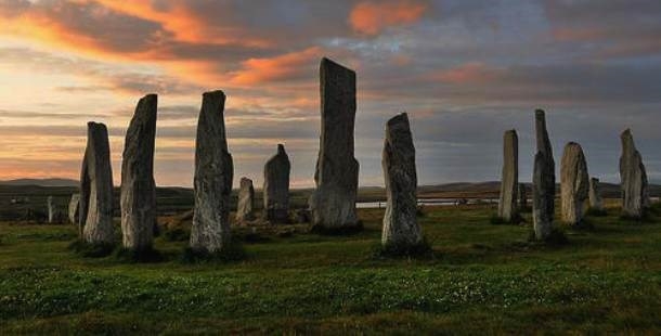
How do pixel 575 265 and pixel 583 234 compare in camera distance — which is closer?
pixel 575 265

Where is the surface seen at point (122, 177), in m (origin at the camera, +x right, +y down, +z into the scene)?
(-7.84, 0.35, 26.19)

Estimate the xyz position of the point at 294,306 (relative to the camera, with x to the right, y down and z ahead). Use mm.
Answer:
(-830, 3157, 15844)

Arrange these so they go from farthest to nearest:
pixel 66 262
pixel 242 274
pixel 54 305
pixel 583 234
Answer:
pixel 583 234, pixel 66 262, pixel 242 274, pixel 54 305

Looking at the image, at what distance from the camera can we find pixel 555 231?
92.7 ft

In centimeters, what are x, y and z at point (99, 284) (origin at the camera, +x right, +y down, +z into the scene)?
(-606, 305, 1816)

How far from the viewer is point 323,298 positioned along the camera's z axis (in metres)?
16.4

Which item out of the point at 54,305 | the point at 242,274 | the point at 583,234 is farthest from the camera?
the point at 583,234

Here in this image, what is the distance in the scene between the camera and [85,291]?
56.8ft

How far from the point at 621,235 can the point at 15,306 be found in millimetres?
25219

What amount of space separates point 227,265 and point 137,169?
17.4 ft

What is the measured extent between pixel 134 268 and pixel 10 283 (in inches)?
198

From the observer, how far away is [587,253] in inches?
986

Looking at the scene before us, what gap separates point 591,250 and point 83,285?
17913mm

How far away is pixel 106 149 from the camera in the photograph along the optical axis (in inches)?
1147

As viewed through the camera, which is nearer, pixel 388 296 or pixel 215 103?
pixel 388 296

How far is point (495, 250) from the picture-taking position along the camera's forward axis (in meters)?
25.4

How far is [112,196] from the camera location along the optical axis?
28953mm

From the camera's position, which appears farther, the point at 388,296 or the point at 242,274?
the point at 242,274

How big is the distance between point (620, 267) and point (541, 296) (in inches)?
236

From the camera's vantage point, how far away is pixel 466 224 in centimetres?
3625

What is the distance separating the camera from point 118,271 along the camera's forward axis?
21.8 meters

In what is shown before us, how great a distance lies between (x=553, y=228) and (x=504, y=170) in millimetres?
10003
